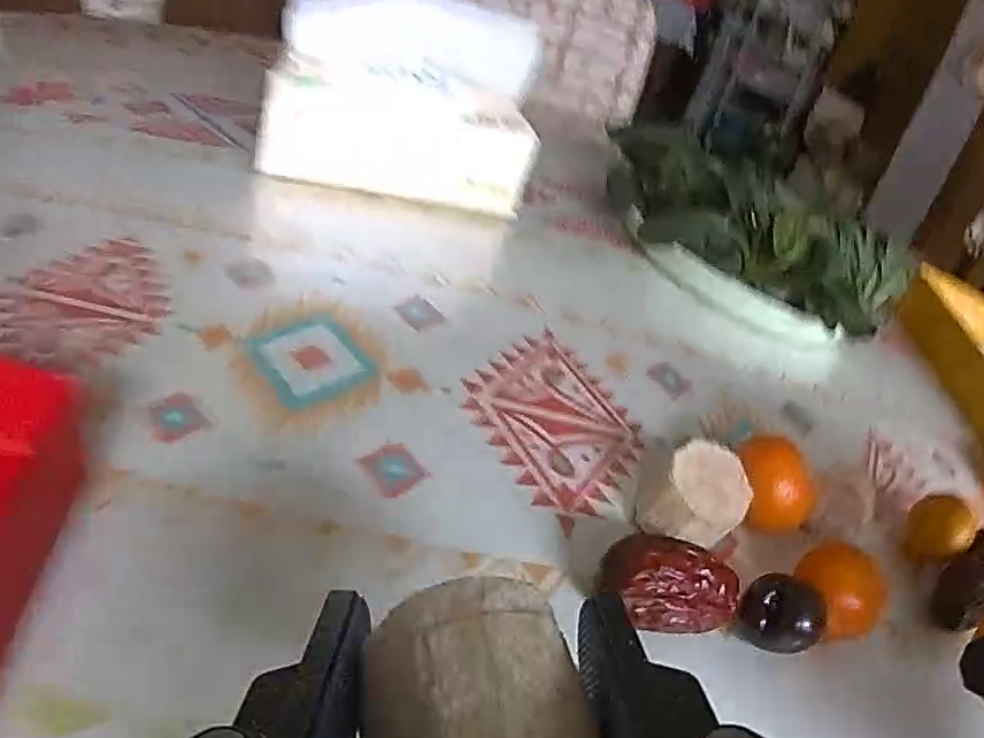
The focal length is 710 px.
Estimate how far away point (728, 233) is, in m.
0.364
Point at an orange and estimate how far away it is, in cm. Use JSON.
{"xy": [845, 573], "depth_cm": 20.3}
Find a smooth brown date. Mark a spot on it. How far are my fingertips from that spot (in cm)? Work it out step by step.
Where the fingertips would meet: at (474, 610), depth: about 13.1 cm
Smooth brown date: at (673, 587), depth: about 18.6 cm
Forward = object depth - fingertip depth = 18.6 - 13.1 = 5.5 cm
Right of the fingertips: about 5.4 cm
Down from the fingertips: about 1.0 cm
Straight-line distance = sqrt(forward^2 + right^2 + down^2) = sqrt(5.5^2 + 5.4^2 + 1.0^2) = 7.8 cm
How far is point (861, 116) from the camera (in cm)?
297.3
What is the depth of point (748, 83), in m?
3.383
